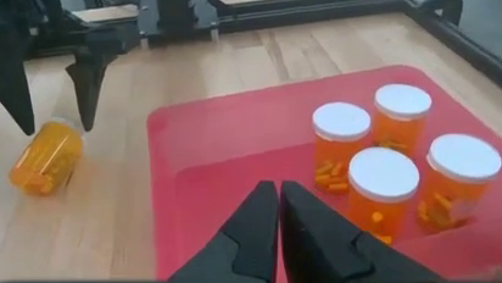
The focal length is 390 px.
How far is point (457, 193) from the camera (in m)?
0.271
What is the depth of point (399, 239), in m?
0.298
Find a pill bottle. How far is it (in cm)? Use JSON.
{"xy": [340, 118], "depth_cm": 31.9}
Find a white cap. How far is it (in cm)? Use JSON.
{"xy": [384, 176], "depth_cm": 26.3}
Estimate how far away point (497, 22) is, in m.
2.804
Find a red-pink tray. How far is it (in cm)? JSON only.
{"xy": [229, 142], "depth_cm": 36.9}
